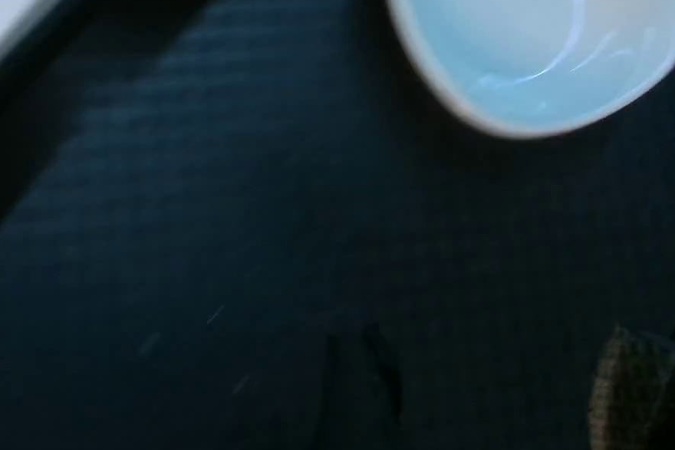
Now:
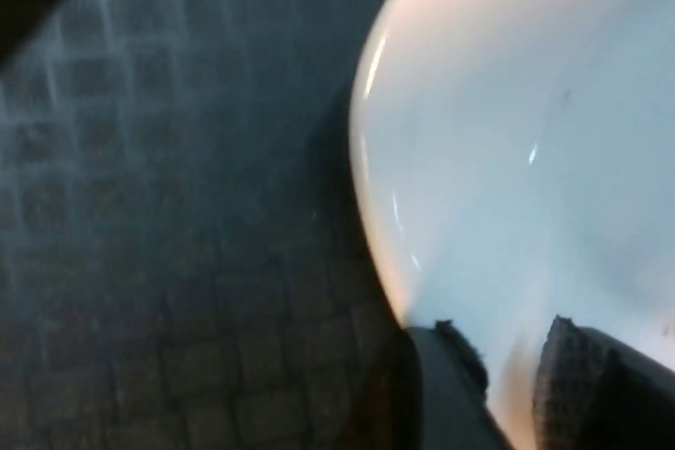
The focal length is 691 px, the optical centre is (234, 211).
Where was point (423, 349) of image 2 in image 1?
on the gripper
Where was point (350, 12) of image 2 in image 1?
out of view
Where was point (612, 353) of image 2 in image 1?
on the gripper
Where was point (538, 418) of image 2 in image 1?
on the gripper
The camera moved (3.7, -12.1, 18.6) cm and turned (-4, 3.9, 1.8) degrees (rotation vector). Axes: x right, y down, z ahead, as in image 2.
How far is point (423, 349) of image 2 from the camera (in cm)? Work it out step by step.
In image 1: it moves with the camera, so can't triangulate
Depth by eye ≈ 10.6 cm
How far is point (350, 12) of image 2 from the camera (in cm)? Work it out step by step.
In image 1: out of view, so can't triangulate
Depth by eye ≈ 13.9 cm
